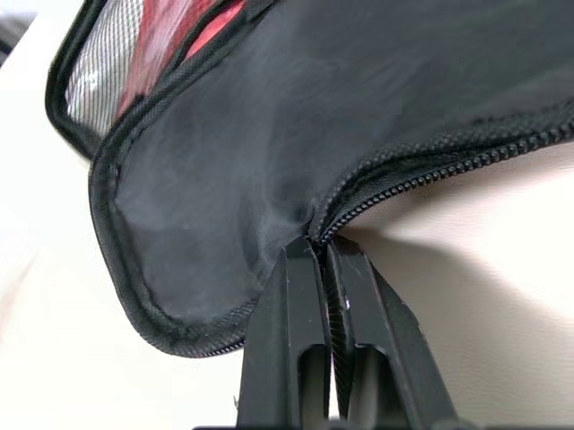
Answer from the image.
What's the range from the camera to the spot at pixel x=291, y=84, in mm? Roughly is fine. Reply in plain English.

The depth at the spot at pixel x=291, y=84 is 122mm.

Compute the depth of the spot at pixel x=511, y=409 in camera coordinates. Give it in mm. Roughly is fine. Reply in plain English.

The spot at pixel x=511, y=409 is at a depth of 77mm.

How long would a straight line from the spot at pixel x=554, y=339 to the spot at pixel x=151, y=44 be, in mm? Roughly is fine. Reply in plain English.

A straight line from the spot at pixel x=554, y=339 to the spot at pixel x=151, y=44 would be 199mm long.

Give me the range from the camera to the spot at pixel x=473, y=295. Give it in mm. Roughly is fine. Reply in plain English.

The range from the camera to the spot at pixel x=473, y=295 is 86mm.

